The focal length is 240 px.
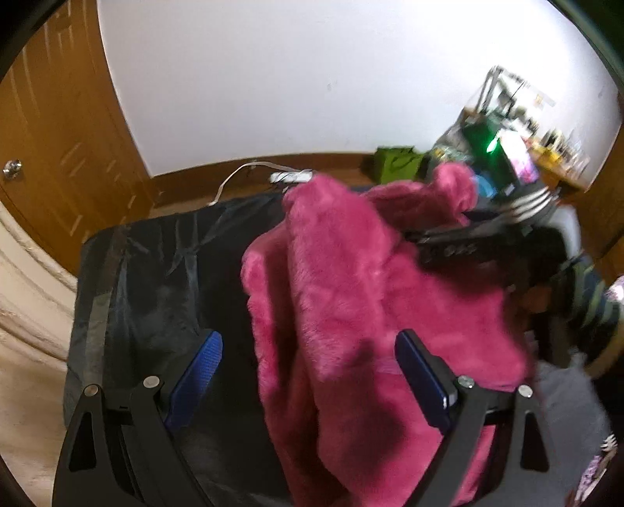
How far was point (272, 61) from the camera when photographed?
839 millimetres

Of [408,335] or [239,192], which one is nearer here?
[408,335]

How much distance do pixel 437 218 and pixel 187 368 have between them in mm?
184

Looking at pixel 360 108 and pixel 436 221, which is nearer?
pixel 436 221

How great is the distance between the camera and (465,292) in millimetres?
151

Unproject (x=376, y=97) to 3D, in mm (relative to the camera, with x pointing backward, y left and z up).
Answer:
(-1078, -362, 903)

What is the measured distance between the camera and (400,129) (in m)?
1.264

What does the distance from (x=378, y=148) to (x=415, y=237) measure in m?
1.432

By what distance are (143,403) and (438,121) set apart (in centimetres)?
174.8

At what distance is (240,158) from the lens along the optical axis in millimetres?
1272

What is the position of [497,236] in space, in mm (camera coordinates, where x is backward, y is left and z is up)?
(-131, -131, 17)

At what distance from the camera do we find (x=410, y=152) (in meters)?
1.353

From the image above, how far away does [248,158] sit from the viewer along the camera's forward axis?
129.3 centimetres

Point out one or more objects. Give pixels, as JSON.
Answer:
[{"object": "dark table cover", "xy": [156, 273]}]

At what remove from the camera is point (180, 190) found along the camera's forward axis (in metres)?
1.328

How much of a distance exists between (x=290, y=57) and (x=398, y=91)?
0.626 m

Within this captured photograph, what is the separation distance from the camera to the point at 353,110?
113.8cm

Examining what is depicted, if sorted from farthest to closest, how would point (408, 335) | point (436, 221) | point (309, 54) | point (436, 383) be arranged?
point (309, 54)
point (436, 221)
point (408, 335)
point (436, 383)
